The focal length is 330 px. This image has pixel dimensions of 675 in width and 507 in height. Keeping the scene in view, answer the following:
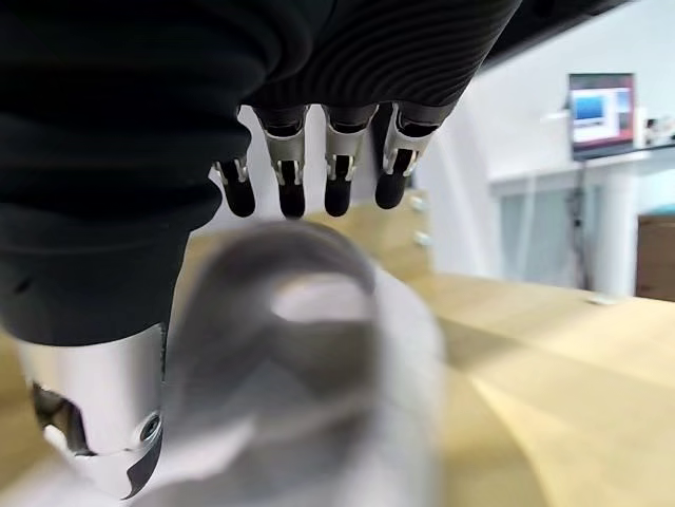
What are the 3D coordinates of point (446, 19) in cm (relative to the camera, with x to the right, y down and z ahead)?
(2.6, -5.1, 6.9)

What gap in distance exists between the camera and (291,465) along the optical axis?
13.8 cm

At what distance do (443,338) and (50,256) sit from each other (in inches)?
8.33

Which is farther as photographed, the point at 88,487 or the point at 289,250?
the point at 289,250

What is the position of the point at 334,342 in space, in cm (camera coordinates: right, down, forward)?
(0.8, 4.3, 19.4)

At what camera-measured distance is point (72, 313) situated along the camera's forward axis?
0.174 feet

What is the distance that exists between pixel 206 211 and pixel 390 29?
54 mm

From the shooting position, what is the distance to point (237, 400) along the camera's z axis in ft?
0.527

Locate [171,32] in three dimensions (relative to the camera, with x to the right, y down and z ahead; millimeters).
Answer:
(-18, -29, 41)

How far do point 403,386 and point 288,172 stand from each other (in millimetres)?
119

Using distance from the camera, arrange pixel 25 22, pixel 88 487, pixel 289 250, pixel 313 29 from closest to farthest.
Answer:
pixel 25 22
pixel 313 29
pixel 88 487
pixel 289 250

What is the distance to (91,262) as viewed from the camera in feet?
0.165

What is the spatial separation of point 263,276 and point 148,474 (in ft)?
0.399

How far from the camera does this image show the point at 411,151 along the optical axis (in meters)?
0.142

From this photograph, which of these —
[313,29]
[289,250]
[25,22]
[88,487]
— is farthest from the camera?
[289,250]

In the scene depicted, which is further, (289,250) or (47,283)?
(289,250)

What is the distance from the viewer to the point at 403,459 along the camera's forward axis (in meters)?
0.134

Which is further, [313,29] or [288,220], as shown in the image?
[288,220]

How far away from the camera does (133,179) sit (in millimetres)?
50

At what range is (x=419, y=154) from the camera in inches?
5.68

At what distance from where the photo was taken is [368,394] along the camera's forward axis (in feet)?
0.549

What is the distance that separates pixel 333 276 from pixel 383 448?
10.3cm

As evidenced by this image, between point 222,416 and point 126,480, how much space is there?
0.079 m
